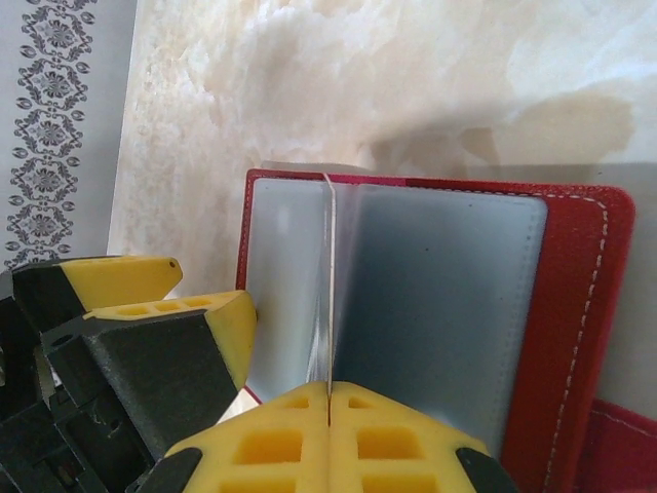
Q: nearer the camera? point (x=623, y=17) or point (x=281, y=41)
A: Closer: point (x=623, y=17)
Q: Guess how far point (x=490, y=338) is from the lens.
A: Roughly 8.7 cm from the viewpoint.
Q: Depth of point (x=619, y=457) from the viewer?
A: 7.7 cm.
Q: If I'm looking through this camera, how far away is point (x=431, y=442)?
A: Point (x=431, y=442) sits about 6.5 cm away.
Q: Find the depth of point (x=294, y=443).
A: The depth is 7.1 cm.
Q: Guess how far point (x=400, y=138) is from the lens.
A: 12.9 cm.
